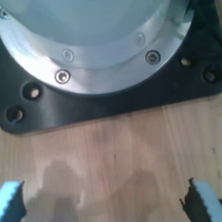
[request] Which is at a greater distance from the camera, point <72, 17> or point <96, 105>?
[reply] Point <96, 105> is more distant.
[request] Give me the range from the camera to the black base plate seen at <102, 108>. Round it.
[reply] Maybe 0.17 m.
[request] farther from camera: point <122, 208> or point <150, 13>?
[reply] My answer is point <122, 208>.
